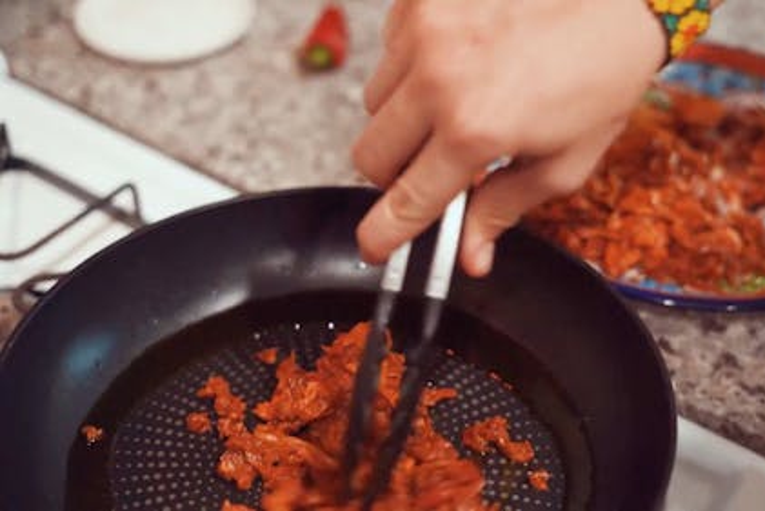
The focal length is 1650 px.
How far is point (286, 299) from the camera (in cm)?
96.6
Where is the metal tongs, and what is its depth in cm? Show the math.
Position in the image: (415, 353)
Edges: (349, 495), (502, 157)
Size in pixels = √((502 - 349)² + (495 - 157)²) = 371 px
Real size ≈ 18.0 cm
Depth = focal length · real size / size in pixels = 1650 · 18.0 / 371 = 80.1 cm
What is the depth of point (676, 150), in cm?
113.9
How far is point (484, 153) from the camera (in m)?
0.751
